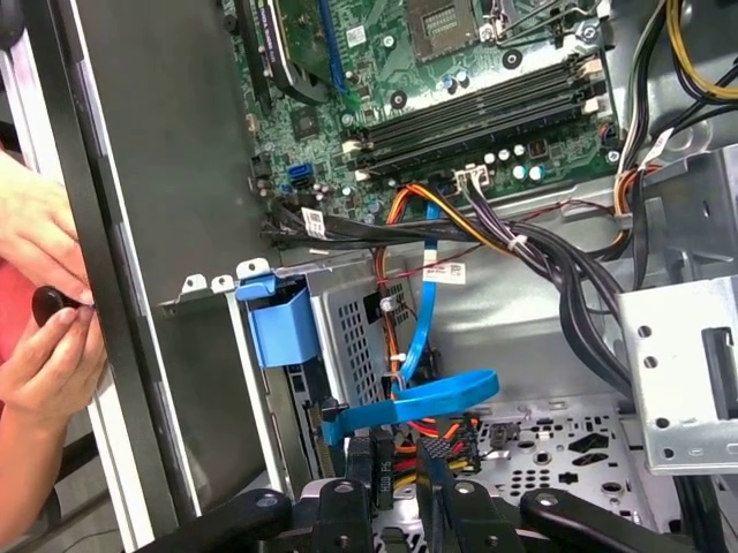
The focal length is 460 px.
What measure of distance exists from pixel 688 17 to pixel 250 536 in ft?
1.07

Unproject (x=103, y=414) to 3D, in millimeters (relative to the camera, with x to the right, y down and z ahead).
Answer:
(-282, 142, 486)

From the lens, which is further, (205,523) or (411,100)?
(411,100)

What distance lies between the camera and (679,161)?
14.9 centimetres

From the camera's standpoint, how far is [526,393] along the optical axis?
1.056 feet

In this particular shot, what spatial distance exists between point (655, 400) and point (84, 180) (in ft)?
0.81

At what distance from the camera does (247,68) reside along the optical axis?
0.35 metres

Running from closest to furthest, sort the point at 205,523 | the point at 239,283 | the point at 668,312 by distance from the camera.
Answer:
the point at 205,523, the point at 668,312, the point at 239,283

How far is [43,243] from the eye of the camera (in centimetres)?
40.9

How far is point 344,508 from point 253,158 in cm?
29.4

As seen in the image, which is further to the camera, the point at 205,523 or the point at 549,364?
the point at 549,364

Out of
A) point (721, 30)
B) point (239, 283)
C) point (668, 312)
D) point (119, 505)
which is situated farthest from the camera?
point (119, 505)

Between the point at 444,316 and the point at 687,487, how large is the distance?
0.19 metres

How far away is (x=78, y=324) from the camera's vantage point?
417mm

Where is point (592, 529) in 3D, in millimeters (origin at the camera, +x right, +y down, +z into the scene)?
(48, 53, 97)

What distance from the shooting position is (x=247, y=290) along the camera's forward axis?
19.5 cm

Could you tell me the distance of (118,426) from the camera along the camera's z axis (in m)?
0.48

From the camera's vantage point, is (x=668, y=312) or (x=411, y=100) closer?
(x=668, y=312)

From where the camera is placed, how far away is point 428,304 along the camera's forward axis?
265mm

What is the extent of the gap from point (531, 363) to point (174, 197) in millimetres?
252

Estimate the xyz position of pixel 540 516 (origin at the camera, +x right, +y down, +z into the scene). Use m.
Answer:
(0.041, 0.055, 0.106)

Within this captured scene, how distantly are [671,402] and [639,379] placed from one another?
0.037 feet

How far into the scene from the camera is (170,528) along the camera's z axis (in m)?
0.22
